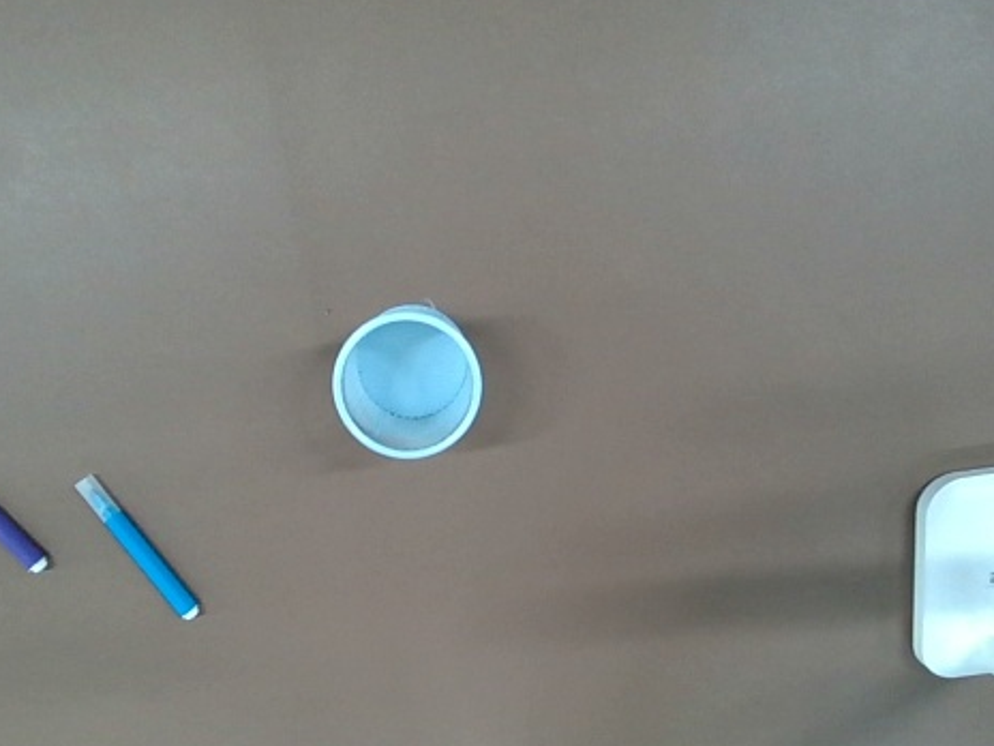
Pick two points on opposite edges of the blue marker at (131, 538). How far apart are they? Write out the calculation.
Real span ≈ 13.3 cm
Opposite edges: (82, 479), (195, 616)
Apparent span = √((195 − 82)² + (616 − 479)²) = 178 px
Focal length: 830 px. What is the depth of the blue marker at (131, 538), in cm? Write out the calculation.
Distance from the camera = focal length × real span ÷ apparent span = 830 × 13.3 ÷ 178 = 62.0 cm
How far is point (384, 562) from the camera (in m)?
0.64
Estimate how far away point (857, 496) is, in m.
0.63
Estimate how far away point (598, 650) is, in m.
0.66
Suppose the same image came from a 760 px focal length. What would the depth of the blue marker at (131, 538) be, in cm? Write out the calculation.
Distance from the camera = focal length × real span ÷ apparent span = 760 × 13.3 ÷ 178 = 56.8 cm
